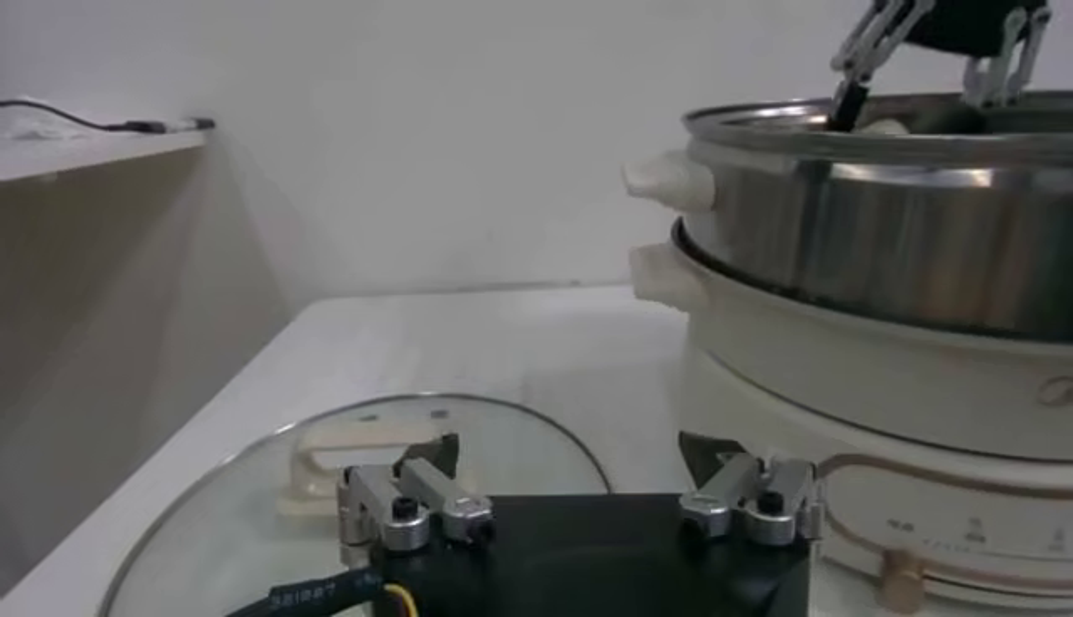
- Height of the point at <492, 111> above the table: 21cm
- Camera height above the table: 25cm
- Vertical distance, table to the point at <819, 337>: 13cm
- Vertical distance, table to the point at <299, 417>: 0cm
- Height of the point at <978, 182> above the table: 21cm
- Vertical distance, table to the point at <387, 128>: 20cm
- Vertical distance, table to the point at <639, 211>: 9cm
